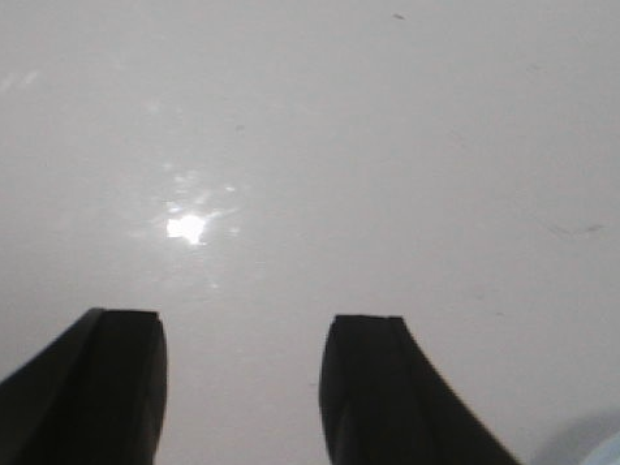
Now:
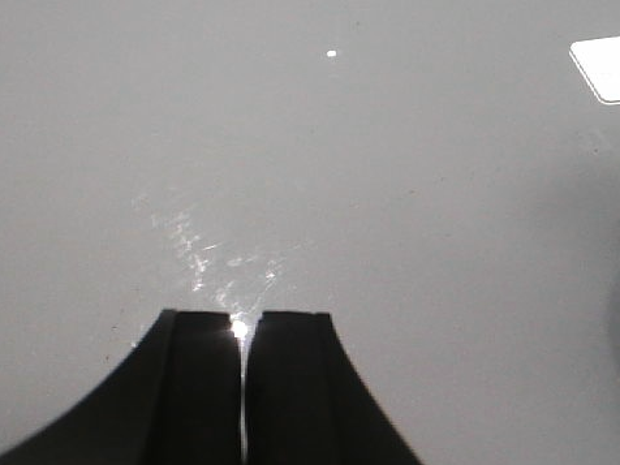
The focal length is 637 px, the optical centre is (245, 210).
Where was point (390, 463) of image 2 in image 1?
on the gripper
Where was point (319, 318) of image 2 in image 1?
on the gripper
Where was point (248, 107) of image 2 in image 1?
[118, 269]
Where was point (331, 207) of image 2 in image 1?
[217, 418]
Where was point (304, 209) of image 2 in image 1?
[188, 422]
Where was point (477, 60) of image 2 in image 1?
[368, 180]
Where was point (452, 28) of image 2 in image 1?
[340, 128]
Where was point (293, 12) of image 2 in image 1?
[160, 108]
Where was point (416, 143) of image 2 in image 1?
[304, 315]
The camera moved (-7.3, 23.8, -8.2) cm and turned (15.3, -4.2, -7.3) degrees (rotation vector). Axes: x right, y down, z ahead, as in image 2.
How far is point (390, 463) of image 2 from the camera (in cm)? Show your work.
Match in image 1: it moves with the camera, so can't triangulate
Estimated depth ≈ 7.6 cm
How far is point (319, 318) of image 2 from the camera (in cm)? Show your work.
Match in image 1: it moves with the camera, so can't triangulate
Estimated depth ≈ 11.3 cm
